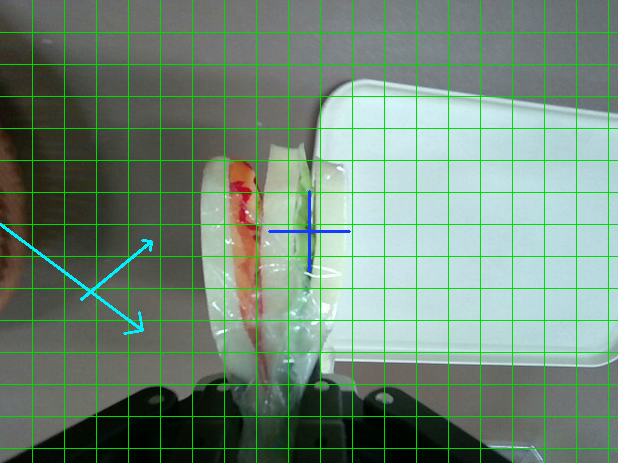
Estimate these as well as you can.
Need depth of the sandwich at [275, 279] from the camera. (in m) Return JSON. {"result_m": 0.113}
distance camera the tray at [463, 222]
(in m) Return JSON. {"result_m": 0.338}
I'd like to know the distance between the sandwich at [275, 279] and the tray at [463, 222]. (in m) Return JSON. {"result_m": 0.271}
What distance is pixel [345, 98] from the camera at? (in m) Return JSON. {"result_m": 0.281}
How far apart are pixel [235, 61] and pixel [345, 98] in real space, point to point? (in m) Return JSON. {"result_m": 0.084}
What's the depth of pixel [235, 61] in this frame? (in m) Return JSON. {"result_m": 0.266}
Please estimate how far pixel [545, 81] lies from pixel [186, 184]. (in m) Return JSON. {"result_m": 0.295}
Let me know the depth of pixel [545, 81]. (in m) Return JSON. {"result_m": 0.292}
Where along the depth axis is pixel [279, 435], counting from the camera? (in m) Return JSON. {"result_m": 0.100}
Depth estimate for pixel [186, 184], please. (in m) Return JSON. {"result_m": 0.301}
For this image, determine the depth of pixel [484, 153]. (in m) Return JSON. {"result_m": 0.312}
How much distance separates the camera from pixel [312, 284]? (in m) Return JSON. {"result_m": 0.116}
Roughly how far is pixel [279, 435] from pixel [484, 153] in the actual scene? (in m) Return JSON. {"result_m": 0.289}
